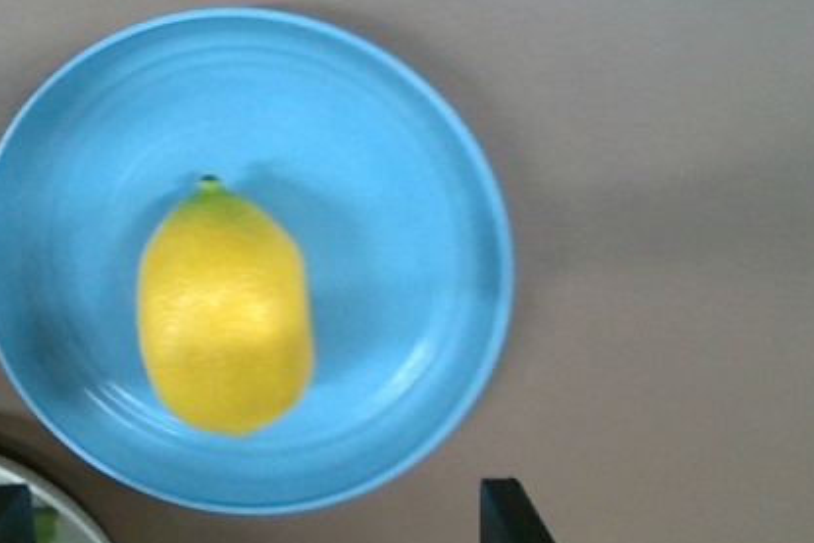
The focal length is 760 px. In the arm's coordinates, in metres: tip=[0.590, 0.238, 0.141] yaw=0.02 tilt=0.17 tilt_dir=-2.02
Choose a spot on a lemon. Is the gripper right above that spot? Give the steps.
Lemon: at (222, 289)
Where the gripper would land: (294, 318)
Offset right in the picture ≈ -0.023 m
Offset up in the picture ≈ 0.013 m
Picture right, in the arm's axes = (cos(yaw), sin(yaw)) = (cos(0.02), sin(0.02)) = (1.000, 0.020)
Picture up, in the arm's axes = (-sin(yaw), cos(yaw)) = (-0.020, 1.000)
Move = offset right × picture right + offset up × picture up = -0.023 × (1.000, 0.020) + 0.013 × (-0.020, 1.000) = (-0.023, 0.013) m
New position = tip + move = (0.590, 0.238) + (-0.023, 0.013) = (0.567, 0.251) m
Distance to move = √((-0.023)² + 0.013²) = 0.026 m
Lined up (within 0.02 m)? 0.026 ≥ 0.02, so no
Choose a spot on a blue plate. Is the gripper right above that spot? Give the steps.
Blue plate: at (285, 104)
Where the gripper would land: (294, 318)
Offset right in the picture ≈ -0.006 m
Offset up in the picture ≈ 0.066 m
Picture right, in the arm's axes = (cos(yaw), sin(yaw)) = (cos(0.02), sin(0.02)) = (1.000, 0.020)
Picture up, in the arm's axes = (-sin(yaw), cos(yaw)) = (-0.020, 1.000)
Move = offset right × picture right + offset up × picture up = -0.006 × (1.000, 0.020) + 0.066 × (-0.020, 1.000) = (-0.007, 0.066) m
New position = tip + move = (0.590, 0.238) + (-0.007, 0.066) = (0.583, 0.304) m
Distance to move = √((-0.007)² + 0.066²) = 0.066 m
Lined up (within 0.02 m)? 0.066 ≥ 0.02, so no
